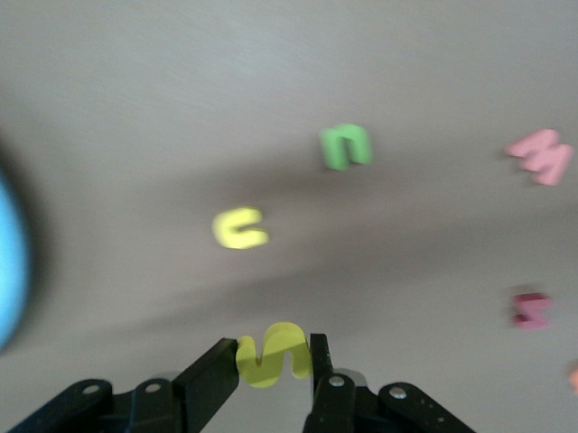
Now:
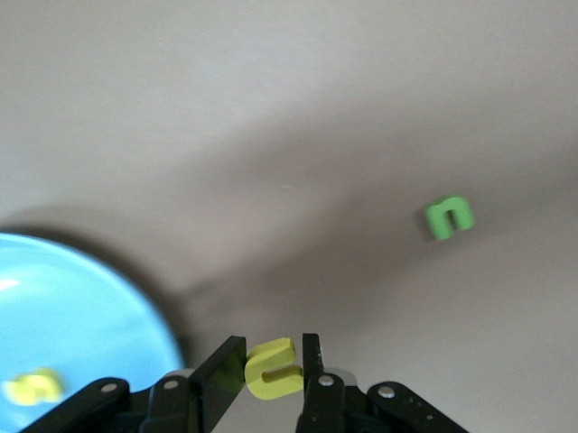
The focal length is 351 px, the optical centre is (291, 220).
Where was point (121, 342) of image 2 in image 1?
out of view
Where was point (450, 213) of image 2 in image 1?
[348, 145]
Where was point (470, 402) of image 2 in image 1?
[346, 362]
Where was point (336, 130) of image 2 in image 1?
[240, 26]
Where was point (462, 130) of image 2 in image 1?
[372, 57]
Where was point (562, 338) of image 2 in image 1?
[444, 306]
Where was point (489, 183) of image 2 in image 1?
[393, 122]
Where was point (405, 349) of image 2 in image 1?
[284, 290]
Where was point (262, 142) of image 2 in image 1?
[158, 22]
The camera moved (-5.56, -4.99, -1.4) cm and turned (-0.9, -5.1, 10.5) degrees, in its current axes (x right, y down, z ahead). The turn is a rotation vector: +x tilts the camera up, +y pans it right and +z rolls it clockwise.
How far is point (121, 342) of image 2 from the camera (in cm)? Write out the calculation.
In image 1: out of view, so can't triangulate
Depth by eye: about 22.7 cm
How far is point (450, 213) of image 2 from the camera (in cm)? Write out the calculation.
In image 1: (348, 145)
Lens distortion: small
Without the rotation = (348, 145) rotated by (0.9, 5.1, -10.5) degrees = (365, 126)
Shift in y = 126 - 213 = -87 px
Pixels from centre = 126 - 220 = -94 px
Depth = (focal length * move down - pixels from centre * move ahead) / shift = (351 * (-4.99) - (-94) * (-1.4)) / (-87) = (-1751.49 - 131.6) / (-87) = -1883.09 / (-87) = 21.6 cm
